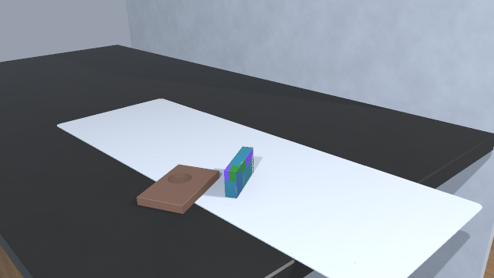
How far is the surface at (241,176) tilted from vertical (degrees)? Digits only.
0
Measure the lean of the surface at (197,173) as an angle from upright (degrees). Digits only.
90
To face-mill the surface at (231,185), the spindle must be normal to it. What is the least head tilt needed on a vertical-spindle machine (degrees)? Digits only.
90
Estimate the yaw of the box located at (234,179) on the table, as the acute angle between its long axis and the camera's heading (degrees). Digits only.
17
